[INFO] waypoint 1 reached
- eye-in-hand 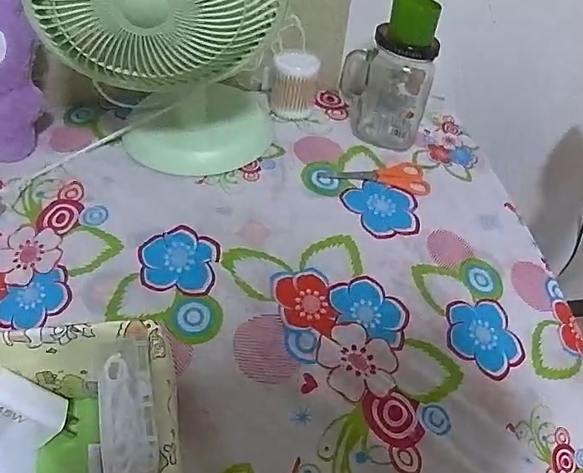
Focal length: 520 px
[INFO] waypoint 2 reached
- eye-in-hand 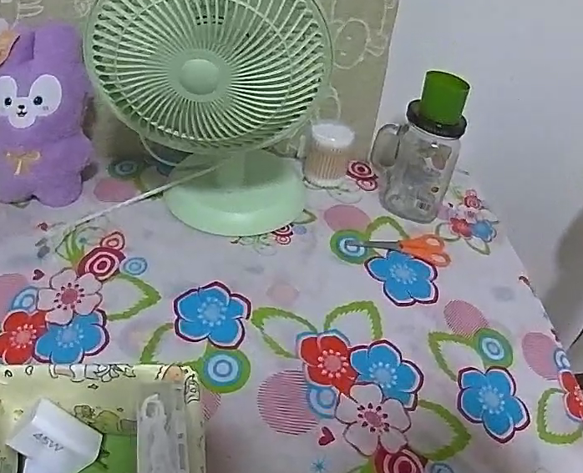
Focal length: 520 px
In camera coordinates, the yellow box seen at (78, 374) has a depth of 0.314 meters.
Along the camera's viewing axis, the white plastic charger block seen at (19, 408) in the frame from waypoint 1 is 0.280 meters out.
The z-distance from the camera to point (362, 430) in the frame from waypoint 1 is 0.365 meters.
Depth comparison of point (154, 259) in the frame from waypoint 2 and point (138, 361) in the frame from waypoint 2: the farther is point (154, 259) in the frame from waypoint 2.
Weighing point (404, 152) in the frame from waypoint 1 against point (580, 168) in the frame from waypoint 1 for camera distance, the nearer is point (404, 152) in the frame from waypoint 1.
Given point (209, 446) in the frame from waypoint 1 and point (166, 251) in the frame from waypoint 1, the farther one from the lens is point (166, 251) in the frame from waypoint 1.
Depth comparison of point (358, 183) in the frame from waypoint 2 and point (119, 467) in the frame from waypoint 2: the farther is point (358, 183) in the frame from waypoint 2.
